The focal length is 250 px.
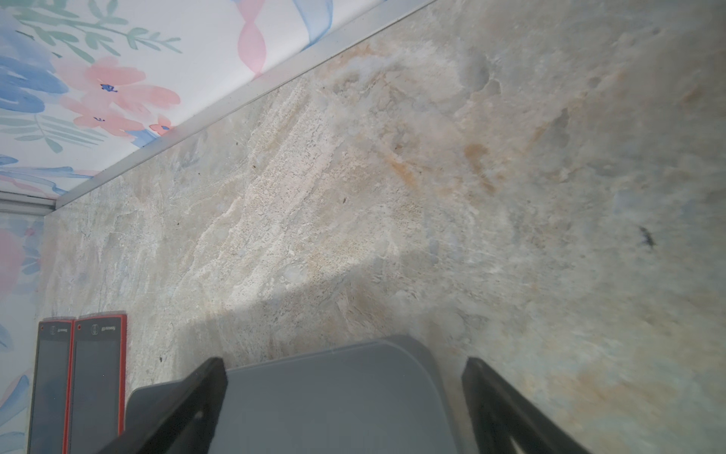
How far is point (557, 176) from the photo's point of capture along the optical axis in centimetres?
12.6

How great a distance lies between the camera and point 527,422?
0.215 ft

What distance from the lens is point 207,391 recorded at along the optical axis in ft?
0.29

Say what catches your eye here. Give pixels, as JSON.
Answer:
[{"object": "storage box", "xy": [333, 392]}]

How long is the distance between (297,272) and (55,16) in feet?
0.91

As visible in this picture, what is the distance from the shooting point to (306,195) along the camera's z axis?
20.2cm

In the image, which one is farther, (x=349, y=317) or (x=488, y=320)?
(x=349, y=317)

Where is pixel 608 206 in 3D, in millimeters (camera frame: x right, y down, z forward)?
(120, -9, 116)

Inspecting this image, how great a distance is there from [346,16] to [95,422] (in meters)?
0.49

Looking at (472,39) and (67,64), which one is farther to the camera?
(67,64)

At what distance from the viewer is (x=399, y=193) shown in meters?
0.17

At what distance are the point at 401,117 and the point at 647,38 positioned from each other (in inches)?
4.50

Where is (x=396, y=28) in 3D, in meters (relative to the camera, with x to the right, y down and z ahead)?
(0.035, -0.129, 0.178)

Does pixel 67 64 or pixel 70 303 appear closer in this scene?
pixel 67 64

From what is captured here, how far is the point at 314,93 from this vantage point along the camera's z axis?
20.9cm

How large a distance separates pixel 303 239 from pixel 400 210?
0.08 meters

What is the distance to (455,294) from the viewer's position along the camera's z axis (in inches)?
5.64

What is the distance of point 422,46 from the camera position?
16.8cm
